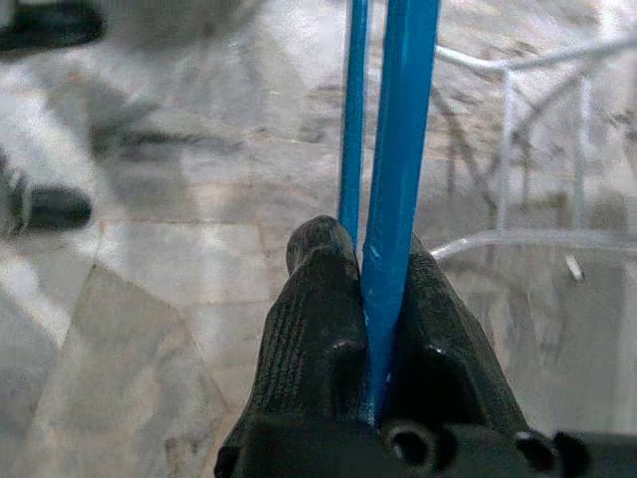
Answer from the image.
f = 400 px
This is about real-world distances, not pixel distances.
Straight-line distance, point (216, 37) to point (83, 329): 54.3 centimetres.
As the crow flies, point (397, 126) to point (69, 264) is 71.4 centimetres.
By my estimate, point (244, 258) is 74.3 centimetres from the camera.
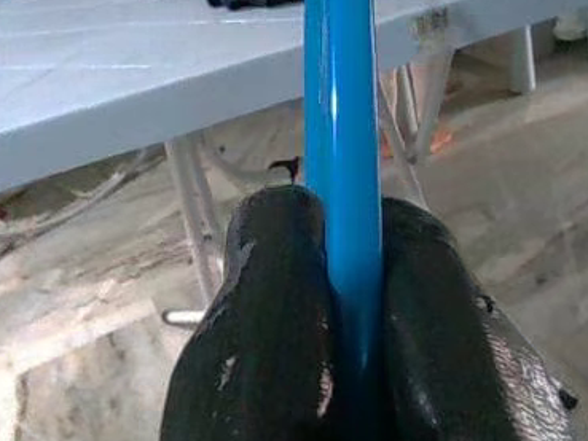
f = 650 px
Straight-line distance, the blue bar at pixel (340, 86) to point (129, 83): 40.7 centimetres.
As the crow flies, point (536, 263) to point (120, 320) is 85.0 centimetres.
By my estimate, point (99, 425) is 113.8 centimetres from the camera.
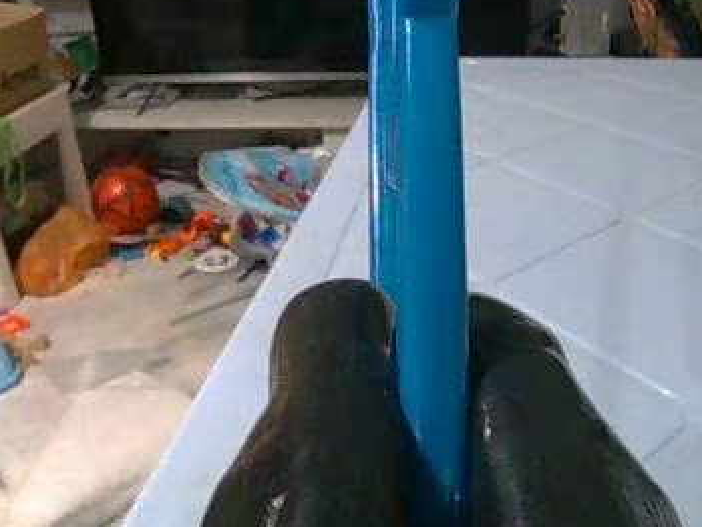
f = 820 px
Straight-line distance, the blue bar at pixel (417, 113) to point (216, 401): 23.4 centimetres.
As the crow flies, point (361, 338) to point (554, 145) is 49.6 centimetres.
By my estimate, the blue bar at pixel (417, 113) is 8.2 centimetres from the camera.
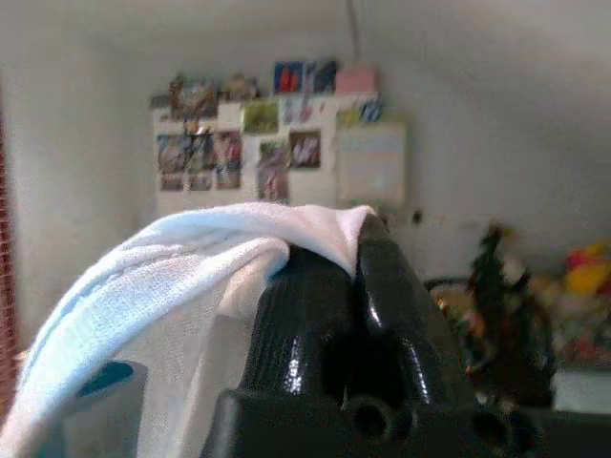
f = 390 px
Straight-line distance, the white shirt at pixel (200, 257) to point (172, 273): 0.6 centimetres.
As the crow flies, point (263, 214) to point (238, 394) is 3.3 centimetres.
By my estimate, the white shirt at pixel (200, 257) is 7.5 centimetres from the camera.
